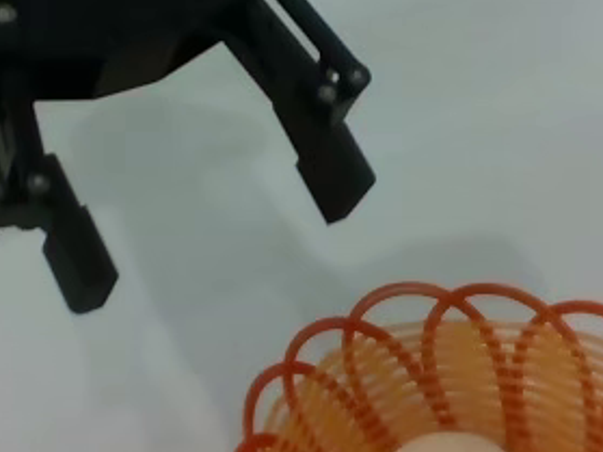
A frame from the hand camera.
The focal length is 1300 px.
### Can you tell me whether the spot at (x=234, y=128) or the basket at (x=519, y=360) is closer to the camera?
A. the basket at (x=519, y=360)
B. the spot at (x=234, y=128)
A.

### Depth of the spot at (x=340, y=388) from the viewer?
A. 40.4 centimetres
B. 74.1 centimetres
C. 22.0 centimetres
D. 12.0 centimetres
A.

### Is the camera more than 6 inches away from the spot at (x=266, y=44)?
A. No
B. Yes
B.

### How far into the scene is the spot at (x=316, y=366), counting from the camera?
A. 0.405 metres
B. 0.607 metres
A.

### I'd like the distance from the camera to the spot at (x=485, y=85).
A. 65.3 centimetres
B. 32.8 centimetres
A.

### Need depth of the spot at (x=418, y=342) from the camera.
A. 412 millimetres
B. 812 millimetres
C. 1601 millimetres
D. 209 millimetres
A.

